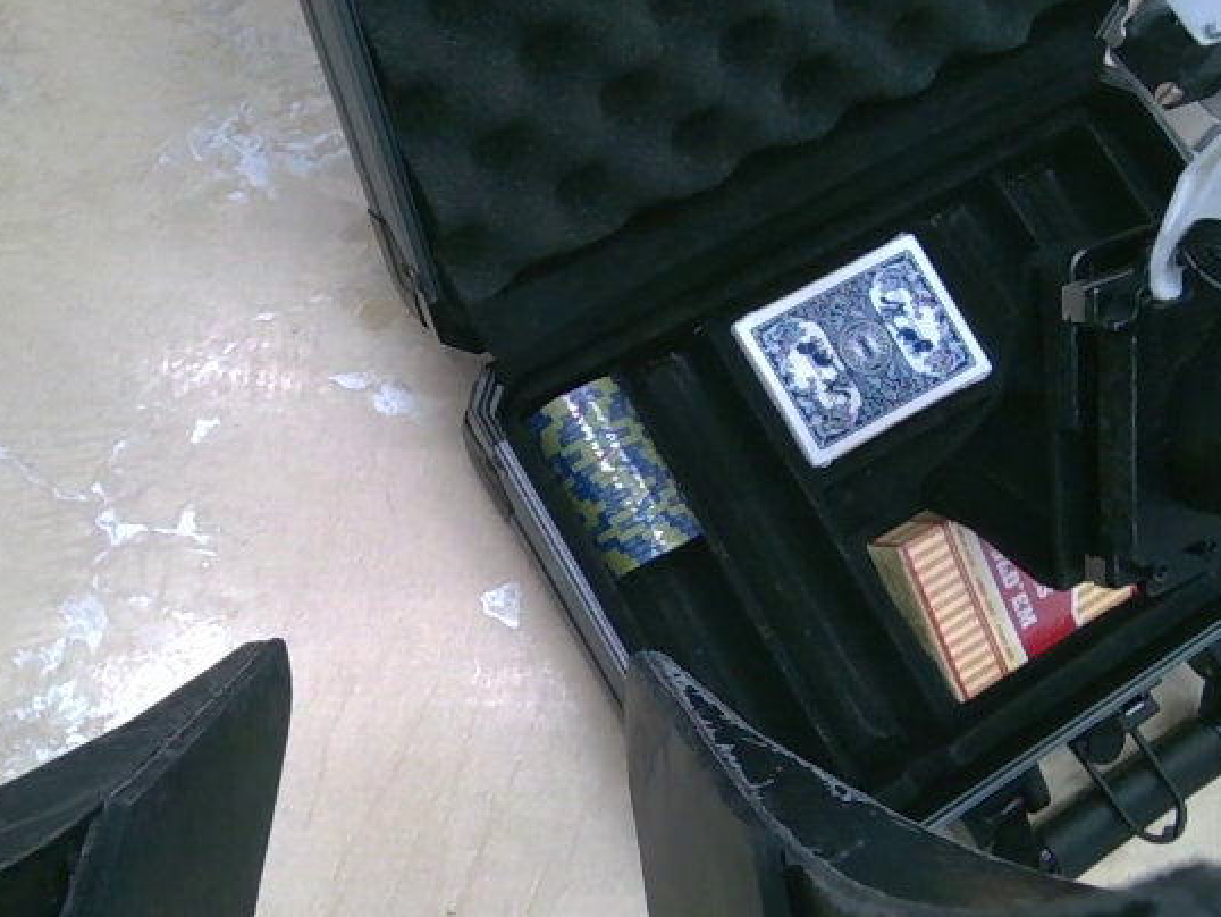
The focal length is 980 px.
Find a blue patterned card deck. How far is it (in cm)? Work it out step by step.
Location: (863, 350)
Edge pixels: (823, 278), (902, 421)
Span in pixels = √((902 - 823)² + (421 - 278)²) = 163 px
Actual span ≈ 6.5 cm
Depth = focal length × actual span / span in pixels = 980 × 6.5 / 163 = 39.1 cm
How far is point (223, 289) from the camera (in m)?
0.39
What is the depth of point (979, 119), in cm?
38.4
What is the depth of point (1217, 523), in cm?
26.7
